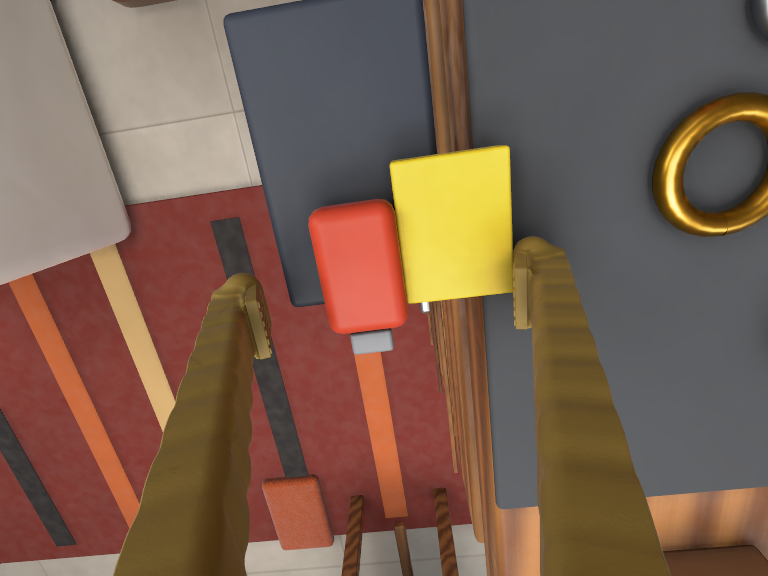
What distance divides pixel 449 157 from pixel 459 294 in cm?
7.3

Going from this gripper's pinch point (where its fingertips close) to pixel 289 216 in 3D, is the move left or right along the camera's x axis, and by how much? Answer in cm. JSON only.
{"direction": "left", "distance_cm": 5.6}

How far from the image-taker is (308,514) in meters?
1.541

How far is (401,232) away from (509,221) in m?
0.056

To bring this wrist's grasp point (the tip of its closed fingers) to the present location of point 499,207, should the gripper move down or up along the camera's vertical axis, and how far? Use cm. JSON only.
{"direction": "up", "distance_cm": 4.1}

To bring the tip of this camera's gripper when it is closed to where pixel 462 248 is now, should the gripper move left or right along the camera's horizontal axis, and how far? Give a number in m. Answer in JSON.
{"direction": "right", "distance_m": 0.040}

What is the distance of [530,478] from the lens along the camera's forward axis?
29.5cm

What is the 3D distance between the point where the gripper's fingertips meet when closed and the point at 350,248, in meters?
0.040

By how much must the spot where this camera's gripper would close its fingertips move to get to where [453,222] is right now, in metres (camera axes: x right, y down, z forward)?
(0.034, -0.034, -0.026)

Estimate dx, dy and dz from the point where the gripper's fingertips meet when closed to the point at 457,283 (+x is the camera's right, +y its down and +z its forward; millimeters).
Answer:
(38, -2, -14)

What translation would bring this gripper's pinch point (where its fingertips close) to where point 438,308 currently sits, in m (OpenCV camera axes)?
(0.063, 0.025, 0.243)

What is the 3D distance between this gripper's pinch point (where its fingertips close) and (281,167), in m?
0.089

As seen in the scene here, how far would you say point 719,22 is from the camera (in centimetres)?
19.5

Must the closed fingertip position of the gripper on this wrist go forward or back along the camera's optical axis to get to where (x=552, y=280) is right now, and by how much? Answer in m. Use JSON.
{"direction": "back", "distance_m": 0.062}

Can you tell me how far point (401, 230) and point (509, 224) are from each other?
5.6 cm

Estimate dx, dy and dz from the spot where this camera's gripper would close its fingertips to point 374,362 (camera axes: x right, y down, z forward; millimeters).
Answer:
(-34, 250, 1099)

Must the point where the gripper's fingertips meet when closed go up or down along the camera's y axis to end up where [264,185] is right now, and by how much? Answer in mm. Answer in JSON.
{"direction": "up", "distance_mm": 57}

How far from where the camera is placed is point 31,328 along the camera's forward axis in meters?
1.320

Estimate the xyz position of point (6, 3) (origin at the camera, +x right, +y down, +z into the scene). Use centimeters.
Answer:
(-82.8, -62.4, 87.2)

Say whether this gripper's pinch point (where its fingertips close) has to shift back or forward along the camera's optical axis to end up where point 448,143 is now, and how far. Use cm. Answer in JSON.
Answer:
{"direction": "forward", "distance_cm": 10.5}
